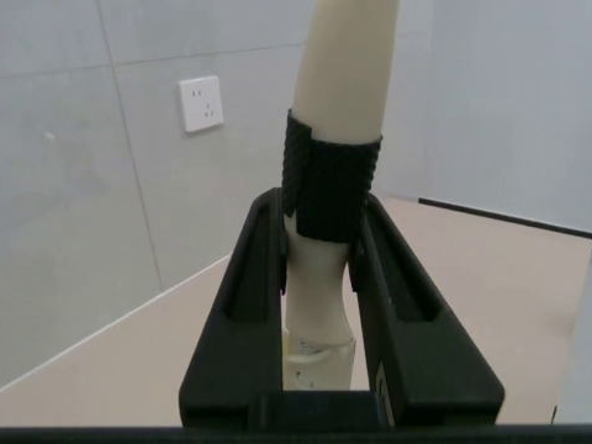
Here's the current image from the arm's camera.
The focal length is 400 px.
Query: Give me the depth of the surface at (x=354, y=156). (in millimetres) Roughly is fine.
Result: 90 mm or so.
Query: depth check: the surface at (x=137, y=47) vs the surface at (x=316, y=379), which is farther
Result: The surface at (x=137, y=47) is more distant.
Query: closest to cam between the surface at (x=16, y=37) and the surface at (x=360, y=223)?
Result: That would be the surface at (x=360, y=223).
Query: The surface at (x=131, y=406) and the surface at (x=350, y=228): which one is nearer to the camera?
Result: That's the surface at (x=350, y=228).
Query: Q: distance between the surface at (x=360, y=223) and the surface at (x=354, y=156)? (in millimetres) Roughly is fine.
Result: Straight line: 20 mm.
